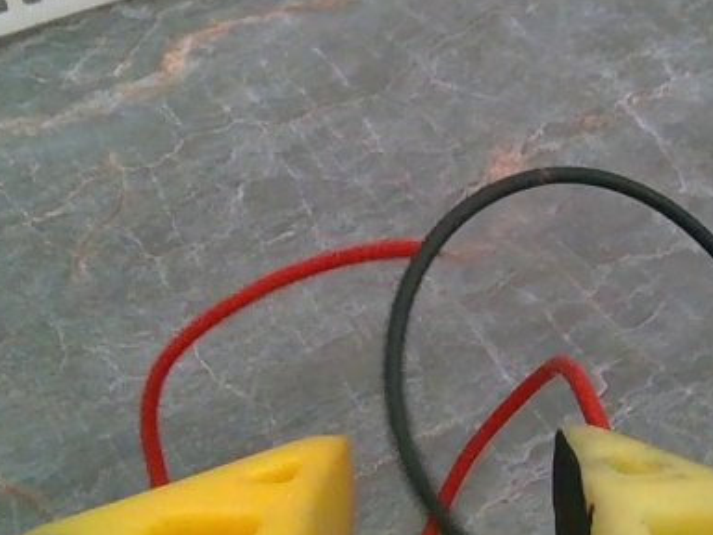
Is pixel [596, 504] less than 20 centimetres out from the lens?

yes

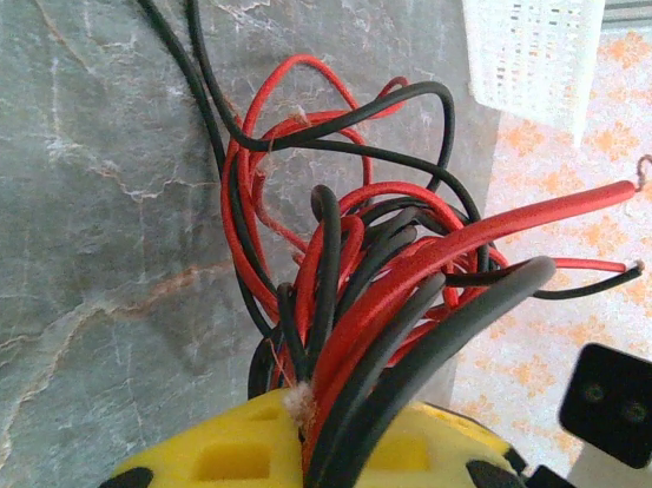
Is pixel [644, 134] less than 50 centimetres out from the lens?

no

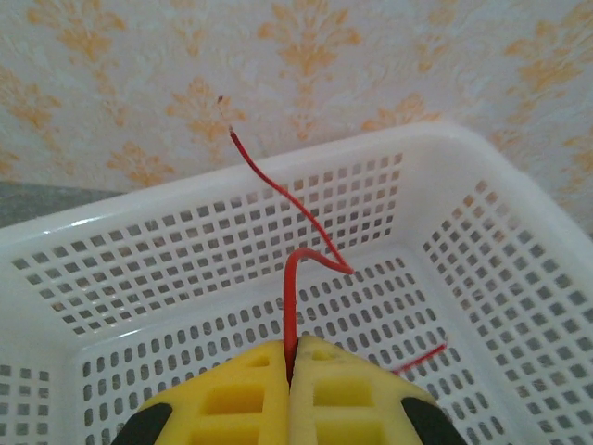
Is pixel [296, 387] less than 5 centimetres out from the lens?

no

